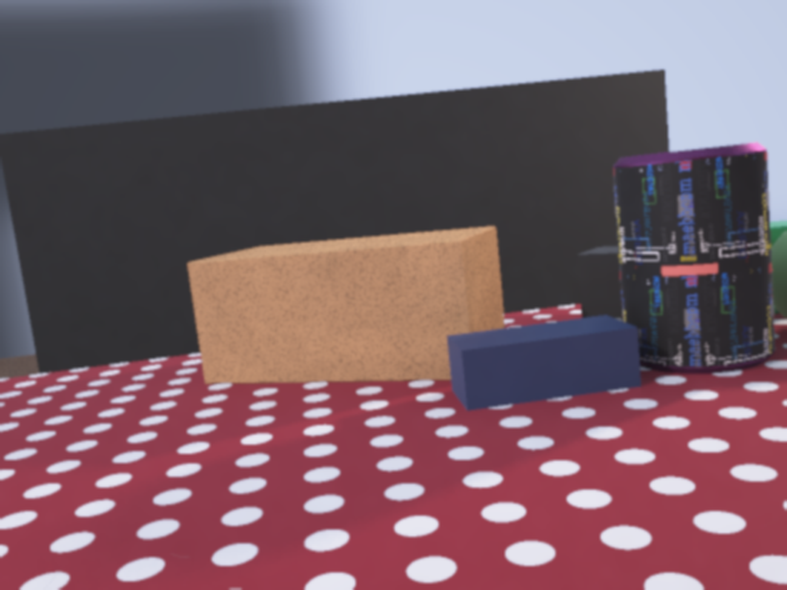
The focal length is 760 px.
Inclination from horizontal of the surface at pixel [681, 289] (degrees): 90
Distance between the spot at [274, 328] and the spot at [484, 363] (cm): 14.6
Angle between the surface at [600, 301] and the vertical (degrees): 0
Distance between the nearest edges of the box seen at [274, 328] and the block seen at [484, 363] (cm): 1.4
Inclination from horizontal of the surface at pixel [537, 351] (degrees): 90
